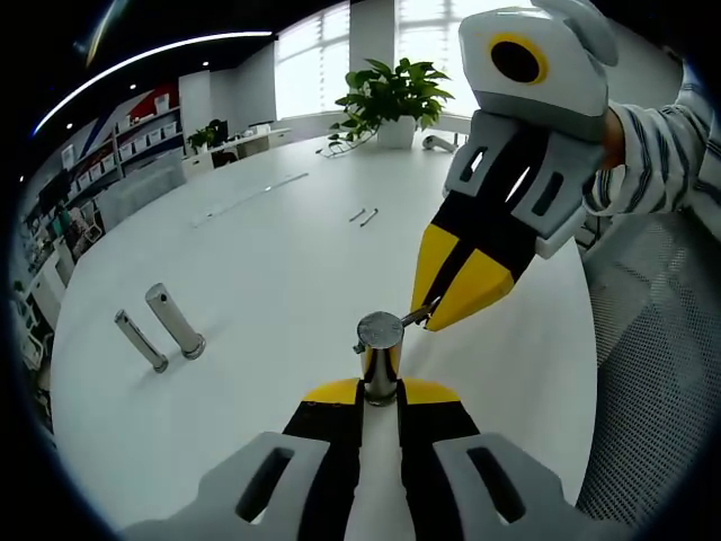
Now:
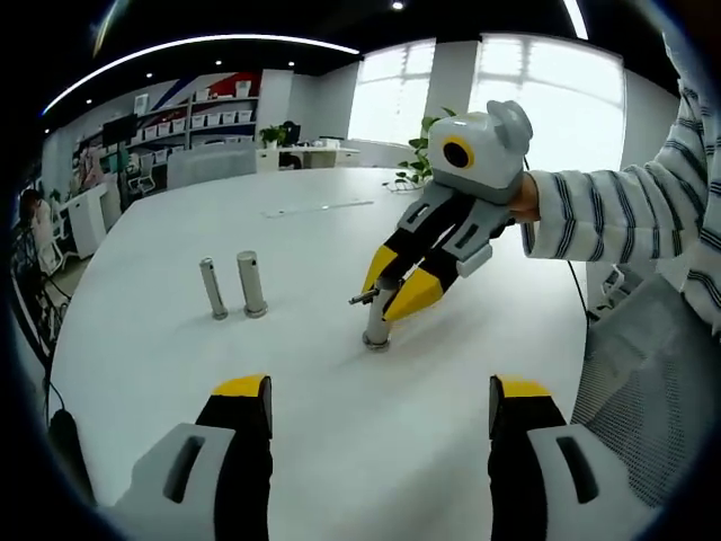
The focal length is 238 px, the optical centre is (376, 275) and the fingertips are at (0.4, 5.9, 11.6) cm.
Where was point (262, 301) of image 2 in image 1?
[196, 336]
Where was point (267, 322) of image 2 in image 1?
[208, 360]
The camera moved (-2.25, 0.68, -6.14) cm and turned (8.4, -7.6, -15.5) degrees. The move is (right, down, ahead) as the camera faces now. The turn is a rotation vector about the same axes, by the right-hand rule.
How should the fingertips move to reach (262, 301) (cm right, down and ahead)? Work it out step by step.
In image 1: (196, 336)
Lens distortion: too large to triangulate
Depth ≈ 21.9 cm
Right of the camera ≈ -11.5 cm
Down from the camera ≈ 2.7 cm
From the fingertips = (right, down, depth) − fingertips = (-11.5, 2.7, 21.9) − (0.4, 5.9, 11.6) = (-11.9, -3.2, 10.3) cm
Between the fingers? no
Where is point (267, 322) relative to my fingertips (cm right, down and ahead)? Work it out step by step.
In image 1: (208, 360)
Lens distortion: too large to triangulate
Depth ≈ 21.4 cm
Right of the camera ≈ -10.7 cm
Down from the camera ≈ 4.7 cm
From the fingertips = (right, down, depth) − fingertips = (-10.7, 4.7, 21.4) − (0.4, 5.9, 11.6) = (-11.1, -1.2, 9.8) cm
Between the fingers? no
